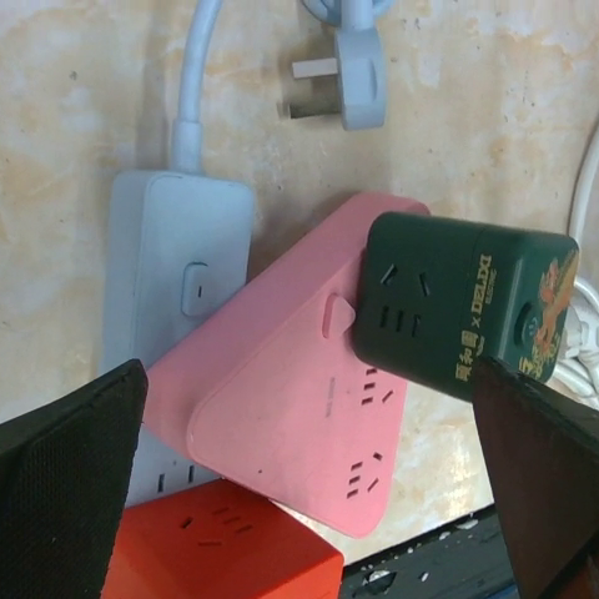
Input: Please work out how wide the dark green socket cube @ 467,290 is.
Output: 7.3 cm
Input: How far does the pink socket block @ 268,404 sit from the dark green socket cube @ 467,290?
Output: 7.4 cm
